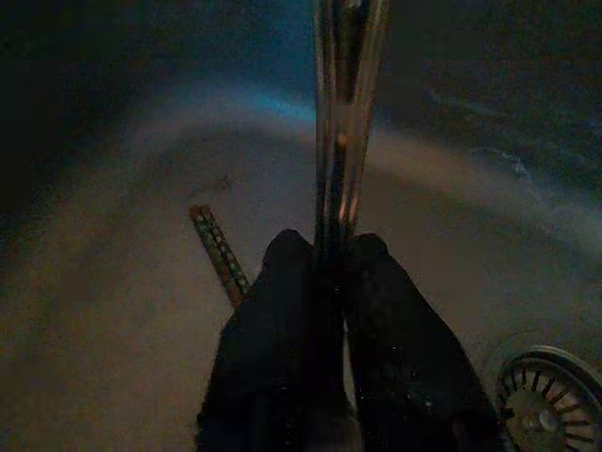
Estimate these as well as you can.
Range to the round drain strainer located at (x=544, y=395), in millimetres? Close to 241 mm.
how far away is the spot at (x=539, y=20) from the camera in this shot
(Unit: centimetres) Estimated at 21 cm.
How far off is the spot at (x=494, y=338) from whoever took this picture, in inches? Roughly 10 in.
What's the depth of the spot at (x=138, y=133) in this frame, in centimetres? Approximately 26 cm.
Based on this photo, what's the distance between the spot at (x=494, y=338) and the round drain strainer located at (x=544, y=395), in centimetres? I'd say 5 cm.
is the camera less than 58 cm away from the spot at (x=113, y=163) yes
